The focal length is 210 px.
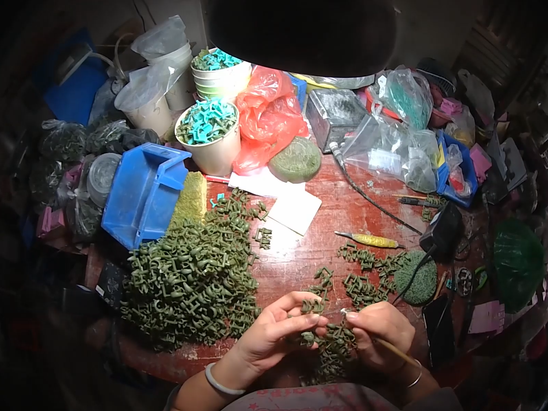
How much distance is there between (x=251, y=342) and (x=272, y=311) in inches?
2.18

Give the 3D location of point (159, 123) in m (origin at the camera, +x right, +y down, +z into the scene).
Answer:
(-0.280, -0.201, 0.434)

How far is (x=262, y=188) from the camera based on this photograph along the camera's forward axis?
0.400 meters

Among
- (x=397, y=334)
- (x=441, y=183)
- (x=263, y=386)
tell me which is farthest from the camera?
(x=441, y=183)

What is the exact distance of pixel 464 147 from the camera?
40.1cm

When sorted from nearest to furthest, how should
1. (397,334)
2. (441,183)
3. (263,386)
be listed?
1. (397,334)
2. (263,386)
3. (441,183)

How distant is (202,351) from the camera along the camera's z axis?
287 millimetres

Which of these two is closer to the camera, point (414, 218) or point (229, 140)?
point (229, 140)

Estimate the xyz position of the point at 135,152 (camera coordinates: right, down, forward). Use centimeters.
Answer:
(-25.4, -9.9, 31.8)

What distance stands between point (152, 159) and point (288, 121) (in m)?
0.288

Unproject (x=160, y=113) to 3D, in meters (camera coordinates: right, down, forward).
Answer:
(-0.276, -0.224, 0.422)

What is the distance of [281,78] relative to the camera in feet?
1.121

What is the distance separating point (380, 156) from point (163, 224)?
45.2 cm

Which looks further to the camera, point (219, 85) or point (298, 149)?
point (298, 149)

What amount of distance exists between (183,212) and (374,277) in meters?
0.366

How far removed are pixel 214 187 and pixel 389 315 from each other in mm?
372

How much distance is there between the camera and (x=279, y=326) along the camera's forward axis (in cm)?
22.5

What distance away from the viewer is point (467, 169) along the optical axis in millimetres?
393

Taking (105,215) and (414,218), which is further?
(414,218)

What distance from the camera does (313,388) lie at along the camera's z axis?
0.211 metres

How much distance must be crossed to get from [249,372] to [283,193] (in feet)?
1.020

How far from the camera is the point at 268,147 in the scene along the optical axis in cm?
40.6

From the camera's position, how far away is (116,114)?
395 mm
